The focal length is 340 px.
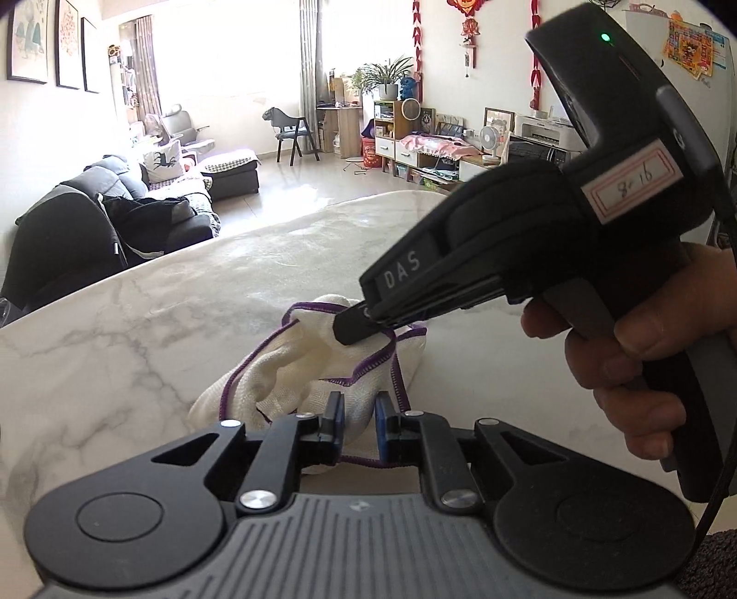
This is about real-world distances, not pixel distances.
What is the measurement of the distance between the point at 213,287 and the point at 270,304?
84mm

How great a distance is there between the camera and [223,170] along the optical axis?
2772 mm

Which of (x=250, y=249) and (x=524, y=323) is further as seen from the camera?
(x=250, y=249)

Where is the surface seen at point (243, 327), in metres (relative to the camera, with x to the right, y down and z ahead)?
(-0.105, 0.009, 0.299)

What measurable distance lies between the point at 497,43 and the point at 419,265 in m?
2.859

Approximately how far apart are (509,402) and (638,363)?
5.78 inches

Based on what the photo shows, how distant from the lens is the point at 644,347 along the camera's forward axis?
2.90 inches

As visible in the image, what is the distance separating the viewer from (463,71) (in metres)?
2.222

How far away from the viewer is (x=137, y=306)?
337 mm

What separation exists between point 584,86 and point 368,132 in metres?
4.007

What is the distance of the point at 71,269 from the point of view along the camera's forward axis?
0.738 meters

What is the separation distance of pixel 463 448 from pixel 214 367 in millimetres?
227

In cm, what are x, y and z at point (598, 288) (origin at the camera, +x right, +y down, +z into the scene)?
(7.5, -0.9, 8.8)

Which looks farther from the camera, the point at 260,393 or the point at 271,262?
the point at 271,262

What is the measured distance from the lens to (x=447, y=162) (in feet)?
8.357

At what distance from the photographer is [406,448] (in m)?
0.096

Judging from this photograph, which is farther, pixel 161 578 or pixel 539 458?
pixel 539 458

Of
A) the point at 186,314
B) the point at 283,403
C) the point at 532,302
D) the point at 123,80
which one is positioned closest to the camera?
the point at 532,302

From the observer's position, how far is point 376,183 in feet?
10.445

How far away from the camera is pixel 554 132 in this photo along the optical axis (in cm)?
156.1

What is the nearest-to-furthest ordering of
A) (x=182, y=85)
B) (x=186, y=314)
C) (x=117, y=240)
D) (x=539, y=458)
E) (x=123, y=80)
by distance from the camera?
(x=539, y=458), (x=186, y=314), (x=117, y=240), (x=123, y=80), (x=182, y=85)

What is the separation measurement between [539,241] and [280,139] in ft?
14.894

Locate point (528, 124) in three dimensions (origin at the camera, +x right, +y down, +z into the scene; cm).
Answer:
(104.9, -119.9, 168.8)
